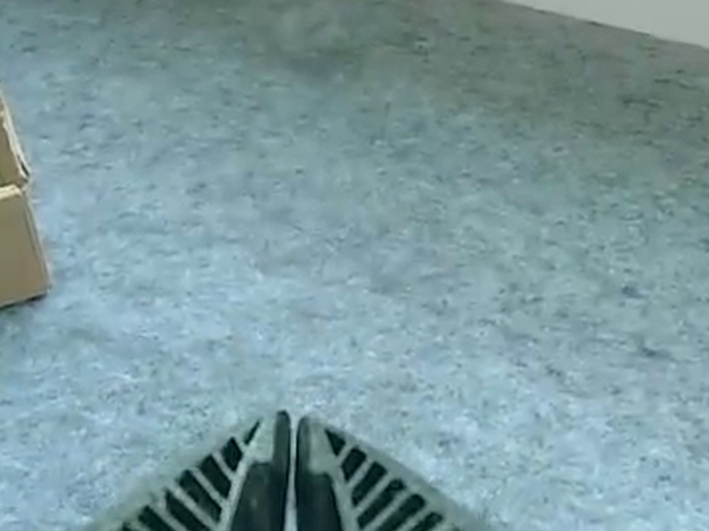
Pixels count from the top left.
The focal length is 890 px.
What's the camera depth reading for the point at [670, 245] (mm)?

302 mm

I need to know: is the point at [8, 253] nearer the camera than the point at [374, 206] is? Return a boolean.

True

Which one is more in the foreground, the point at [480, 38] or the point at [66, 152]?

The point at [66, 152]

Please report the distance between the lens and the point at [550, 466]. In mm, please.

232 mm

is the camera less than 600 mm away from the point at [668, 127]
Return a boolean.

True

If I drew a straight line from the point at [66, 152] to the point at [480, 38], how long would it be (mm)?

195 mm

